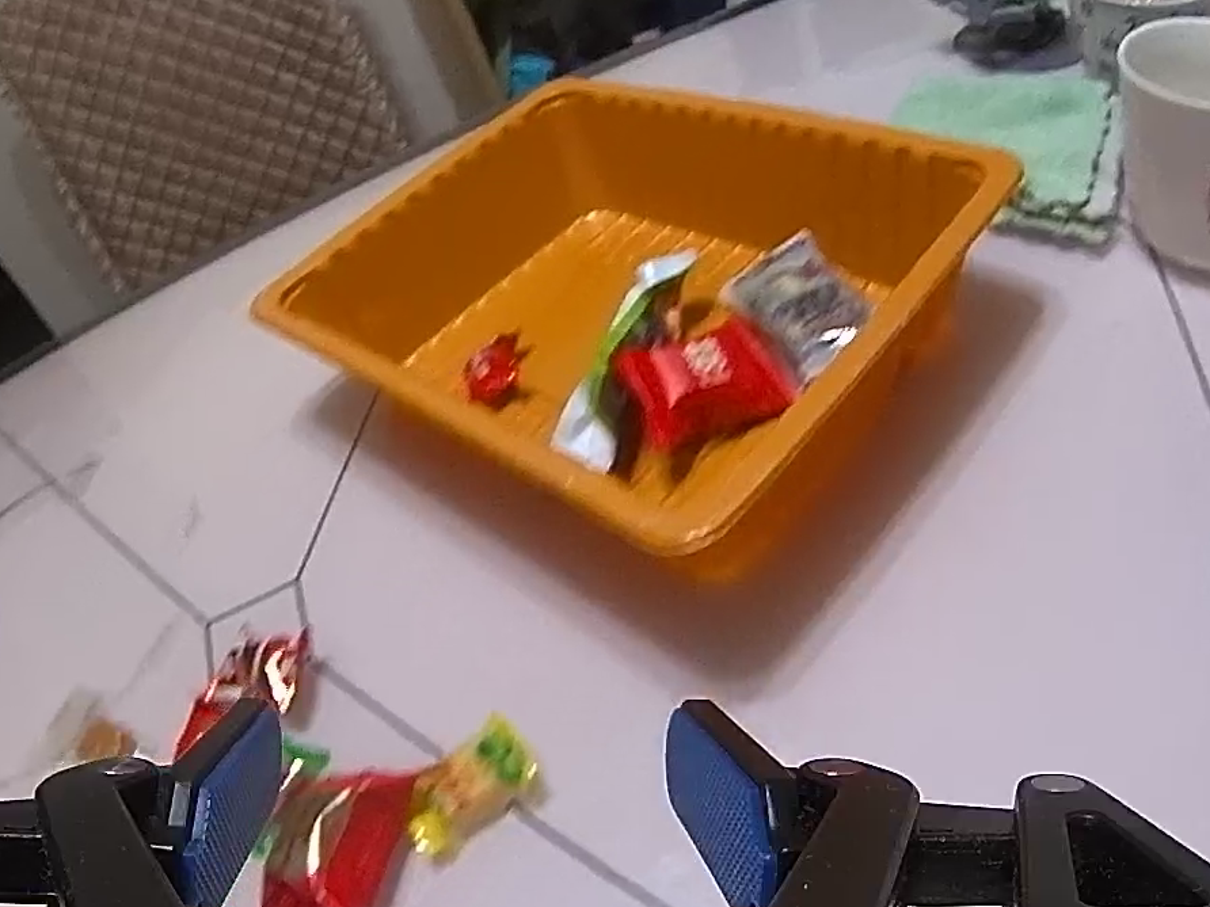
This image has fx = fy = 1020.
Input: Which is the smaller physical object here, the red candy near [706, 387] or the orange plastic tray near [525, 233]?
Output: red candy
Input: To land on the green cloth near [1053, 124], should the red candy near [706, 387] move up or down on screen?
Output: up
Input: If the robot picked up the orange plastic tray near [525, 233] and carried it over to the red candy near [706, 387], would it move up or down in the image?
Output: down
Input: Given that the green cloth near [1053, 124] won't move, must the red candy near [706, 387] go left or right to reach it?
Output: right
Input: Would a person carrying the green cloth near [1053, 124] over to the orange plastic tray near [525, 233] have to move it toward the right or the left side of the photo?
Output: left
